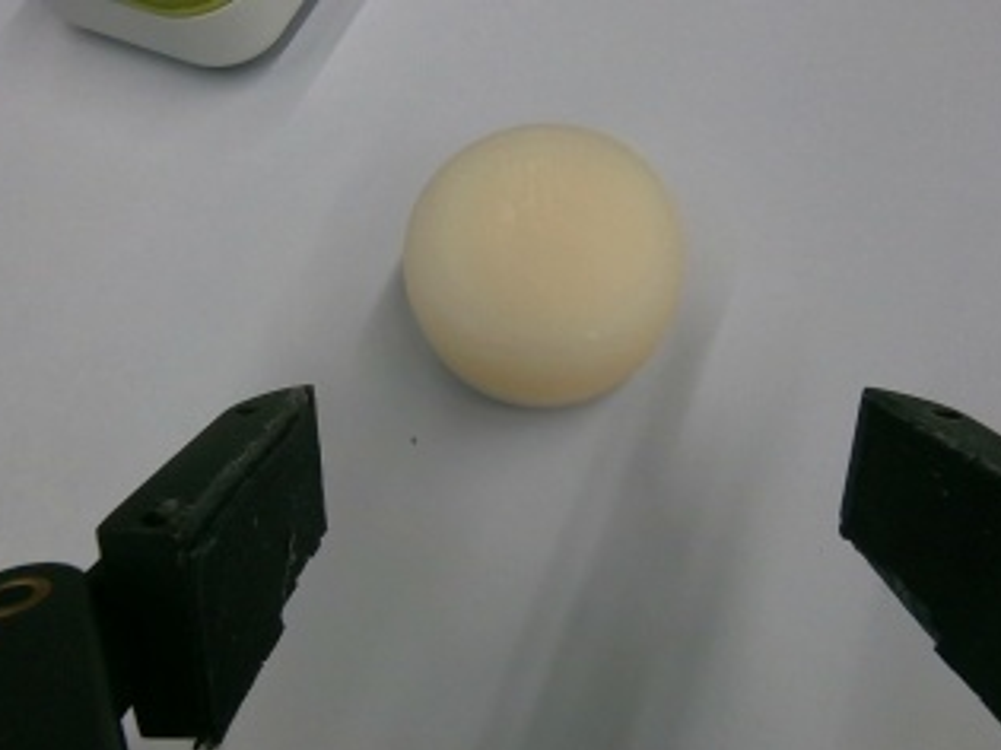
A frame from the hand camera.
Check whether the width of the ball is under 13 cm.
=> Yes
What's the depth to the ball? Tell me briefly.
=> Close to 14.8 cm.
